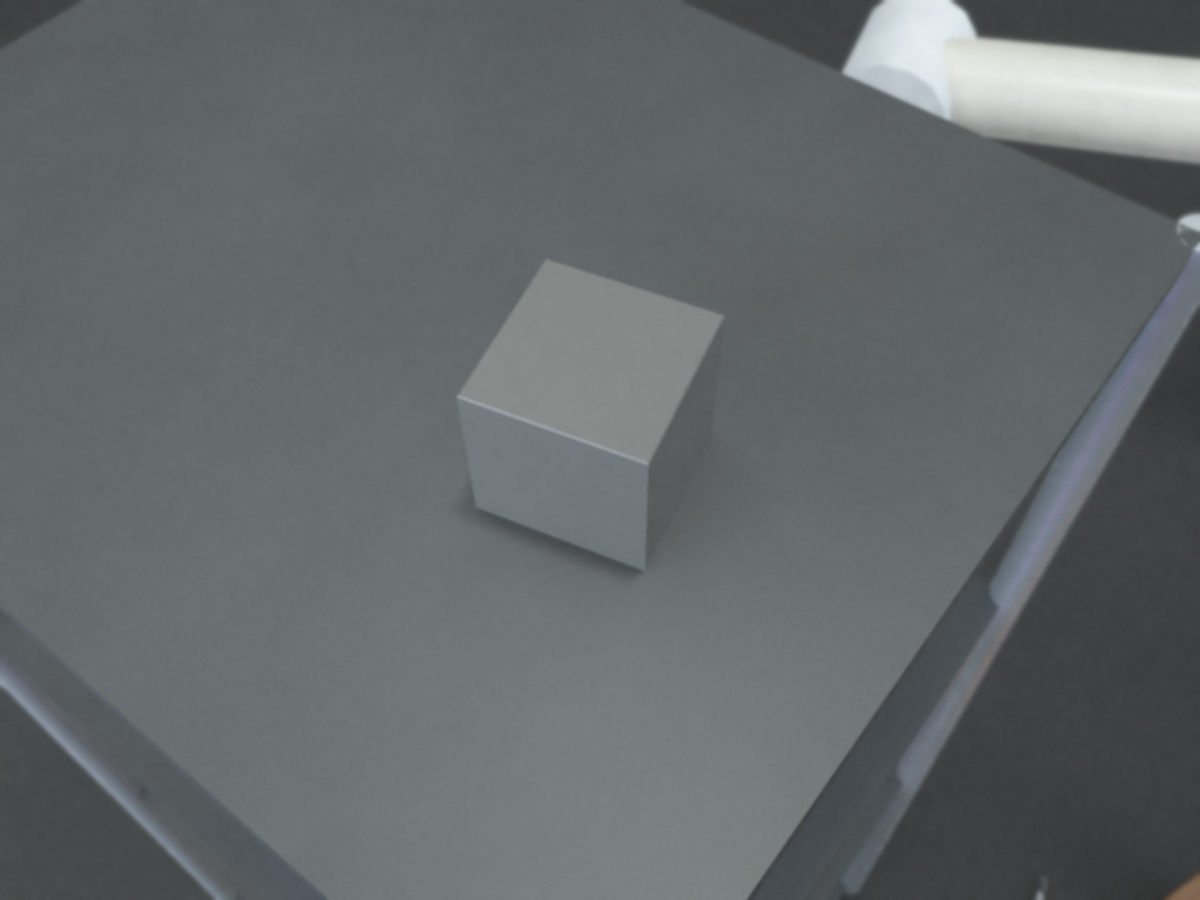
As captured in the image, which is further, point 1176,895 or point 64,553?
point 1176,895

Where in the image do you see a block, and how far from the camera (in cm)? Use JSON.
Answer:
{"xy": [592, 411], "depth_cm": 21.2}

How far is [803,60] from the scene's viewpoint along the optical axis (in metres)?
0.327

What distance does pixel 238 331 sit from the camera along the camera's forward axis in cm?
27.3

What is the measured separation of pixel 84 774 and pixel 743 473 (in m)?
0.675

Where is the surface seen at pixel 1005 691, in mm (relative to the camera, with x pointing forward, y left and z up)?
(803, -271, -161)

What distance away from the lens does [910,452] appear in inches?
9.89

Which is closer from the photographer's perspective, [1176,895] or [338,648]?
[338,648]

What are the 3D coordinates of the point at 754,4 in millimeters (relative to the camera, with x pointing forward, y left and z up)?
(1246, -160, 462)

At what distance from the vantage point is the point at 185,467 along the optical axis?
0.252 meters

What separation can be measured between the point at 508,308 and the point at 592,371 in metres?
0.065

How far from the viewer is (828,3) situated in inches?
49.04

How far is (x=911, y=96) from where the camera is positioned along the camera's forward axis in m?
0.613

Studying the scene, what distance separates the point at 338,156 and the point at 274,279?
0.044 meters

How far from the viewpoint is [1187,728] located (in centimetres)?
78.6

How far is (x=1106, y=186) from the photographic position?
1082 mm

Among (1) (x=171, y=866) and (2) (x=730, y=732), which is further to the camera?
(1) (x=171, y=866)

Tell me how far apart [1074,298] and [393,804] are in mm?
186
